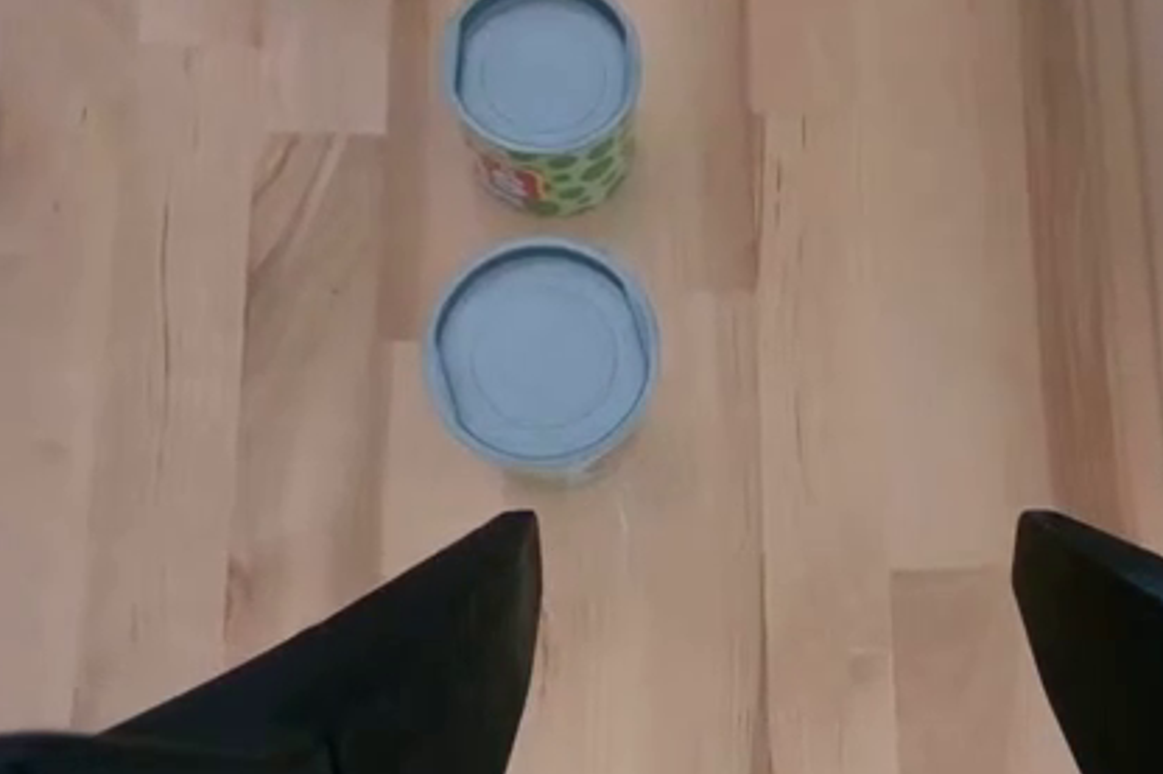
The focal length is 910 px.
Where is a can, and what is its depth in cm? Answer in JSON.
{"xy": [540, 65], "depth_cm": 29.4}
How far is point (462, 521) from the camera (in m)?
0.320
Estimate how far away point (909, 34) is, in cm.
37.1
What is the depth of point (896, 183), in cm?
36.0
